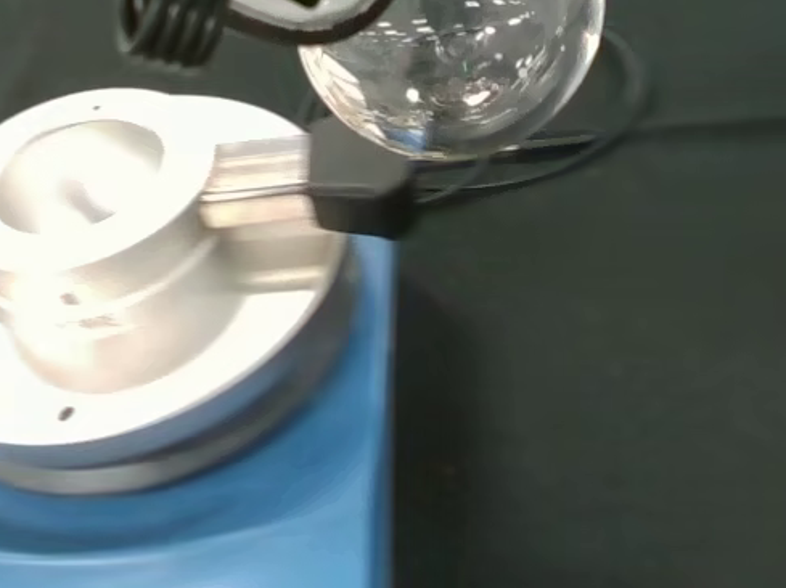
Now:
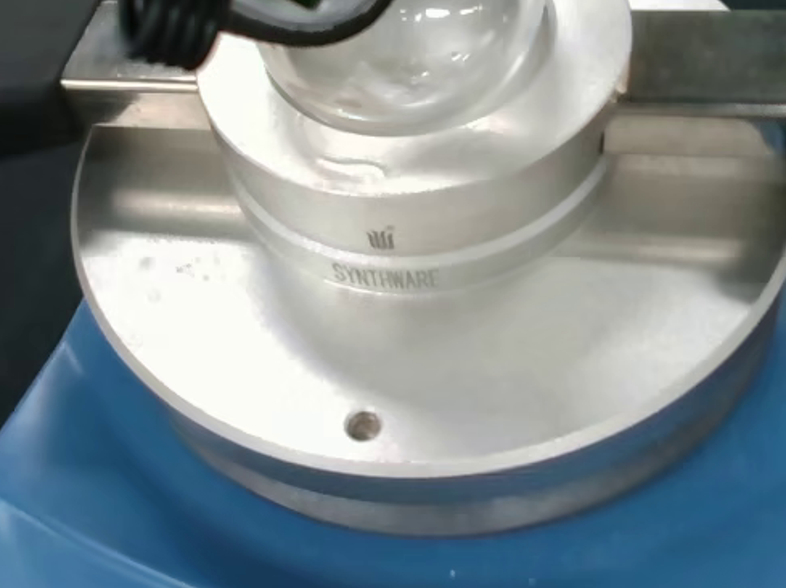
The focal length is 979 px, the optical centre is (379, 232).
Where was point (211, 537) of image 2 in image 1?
out of view
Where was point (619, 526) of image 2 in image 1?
[258, 461]
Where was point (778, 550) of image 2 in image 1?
[352, 454]
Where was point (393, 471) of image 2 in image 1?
[88, 435]
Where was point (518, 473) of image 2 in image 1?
[169, 424]
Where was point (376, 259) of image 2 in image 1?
[72, 312]
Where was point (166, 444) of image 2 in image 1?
out of view
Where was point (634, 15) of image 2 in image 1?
[224, 144]
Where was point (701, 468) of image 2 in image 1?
[310, 418]
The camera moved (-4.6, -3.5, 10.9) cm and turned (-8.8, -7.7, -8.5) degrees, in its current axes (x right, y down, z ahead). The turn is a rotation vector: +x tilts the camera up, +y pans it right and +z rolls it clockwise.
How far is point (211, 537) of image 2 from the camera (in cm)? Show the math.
Match in image 1: out of view, so can't triangulate
Depth ≈ 18.5 cm
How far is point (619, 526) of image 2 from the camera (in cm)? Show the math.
Match in image 1: (258, 461)
Lens distortion: small
With the camera's turn undone = (258, 461) rotated by (8.8, 7.7, 8.5) degrees = (371, 296)
Parallax in x = 371 - 619 = -248 px
Pixels from centre = 371 - 379 = -8 px
Depth = (focal length * move right - pixels from centre * move ahead) / parallax = (979 * (-4.6) - (-8) * 10.9) / (-248) = (-4503.4 - (-87.2)) / (-248) = -4416.2 / (-248) = 17.8 cm
